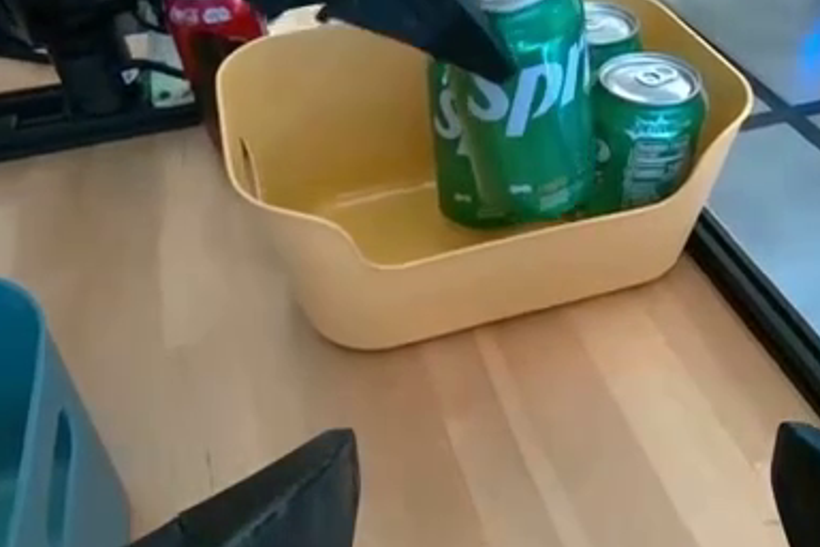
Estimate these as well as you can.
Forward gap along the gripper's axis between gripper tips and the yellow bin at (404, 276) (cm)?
24.1cm.
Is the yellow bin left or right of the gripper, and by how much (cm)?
6.1cm left.
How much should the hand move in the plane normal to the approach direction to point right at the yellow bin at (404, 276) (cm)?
6.1cm left, 3.3cm down.
